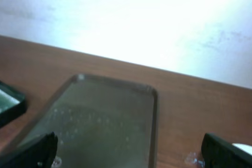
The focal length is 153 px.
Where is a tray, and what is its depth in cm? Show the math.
Pixel: (101, 122)
Edges: (32, 121), (157, 121)
Apparent span = 157 - 32 = 125 px
Actual span ≈ 31.2 cm
Distance from the camera = focal length * actual span / apparent span = 153 * 31.2 / 125 = 38.2 cm
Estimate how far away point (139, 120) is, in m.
0.41
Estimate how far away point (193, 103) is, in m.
0.49
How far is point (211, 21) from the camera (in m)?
0.52
